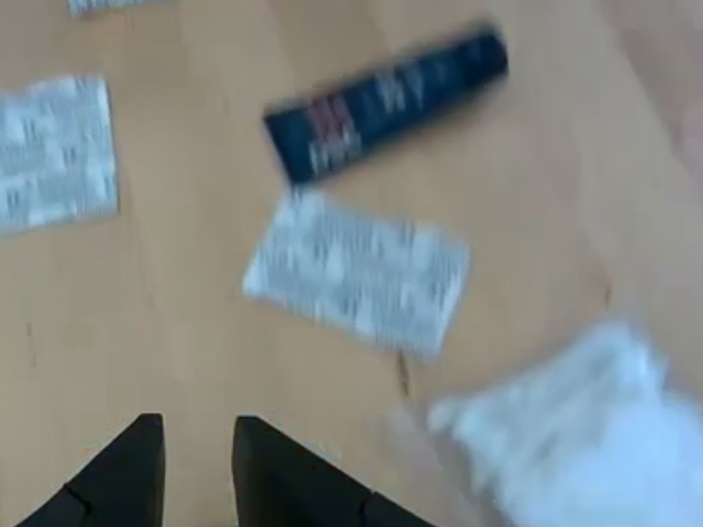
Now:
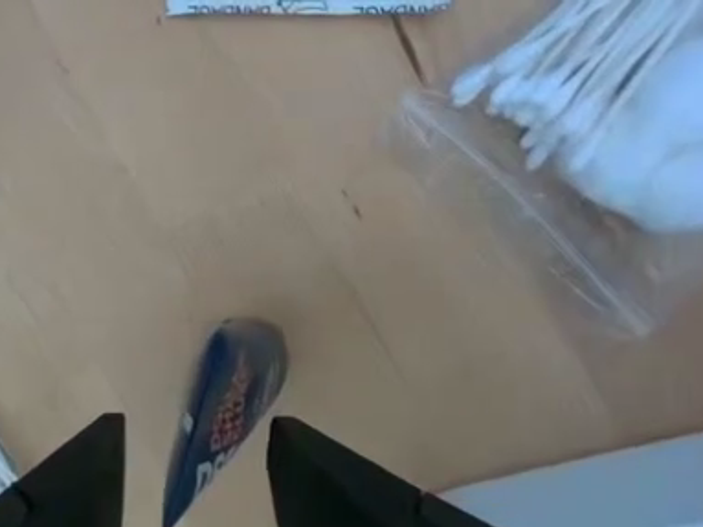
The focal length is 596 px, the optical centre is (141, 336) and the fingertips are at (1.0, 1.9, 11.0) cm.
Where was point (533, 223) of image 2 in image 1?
[472, 524]
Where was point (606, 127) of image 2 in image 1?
[529, 476]
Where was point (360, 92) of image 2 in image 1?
[363, 392]
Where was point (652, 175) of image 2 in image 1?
[557, 518]
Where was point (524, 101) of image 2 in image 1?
[477, 440]
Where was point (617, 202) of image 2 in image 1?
out of view
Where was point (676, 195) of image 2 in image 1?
out of view
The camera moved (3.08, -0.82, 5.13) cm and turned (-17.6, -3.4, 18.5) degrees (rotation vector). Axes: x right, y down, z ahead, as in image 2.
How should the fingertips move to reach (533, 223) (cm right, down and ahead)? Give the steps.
In image 1: (472, 524)
Lens distortion: small
Corrected for the turn = (472, 524) rotated by (17.6, 3.4, -18.5) degrees = (526, 221)
Disparity in x = 526 - 533 = -7 px, too small to triangulate
Depth ≈ 18.2 cm
Right of the camera = (x - centre x) · depth / focal length = (533 - 141) · 18.2 / 596 = 12.0 cm
Down from the camera = (y - centre y) · depth / focal length = (223 - 336) · 18.2 / 596 = -3.5 cm
From the fingertips = (right, down, depth) - fingertips = (12.0, -3.5, 18.2) - (1.0, 1.9, 11.0) = (11.0, -5.4, 7.2) cm
Would the fingertips close on that exact spot? no
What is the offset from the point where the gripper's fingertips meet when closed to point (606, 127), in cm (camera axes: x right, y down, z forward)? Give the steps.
In image 1: (529, 476)
Lens distortion: small
Corrected for the turn = (529, 476) rotated by (17.6, 3.4, -18.5) degrees = (580, 153)
Disparity in x = 580 - 606 = -26 px
Pixels from centre = 580 - 141 = 439 px
Depth = (focal length · move right - pixels from centre · move ahead) / disparity = (596 · 3.08 - 439 · 5.13) / (-26) = (1835.68 - 2252.07) / (-26) = -416.39 / (-26) = 16.0 cm
Right of the camera ≈ 12.7 cm
Down from the camera ≈ -5.7 cm
From the fingertips = (right, down, depth) - fingertips = (12.7, -5.7, 16.0) - (1.0, 1.9, 11.0) = (11.7, -7.6, 5.0) cm
Would the fingertips close on that exact spot? no
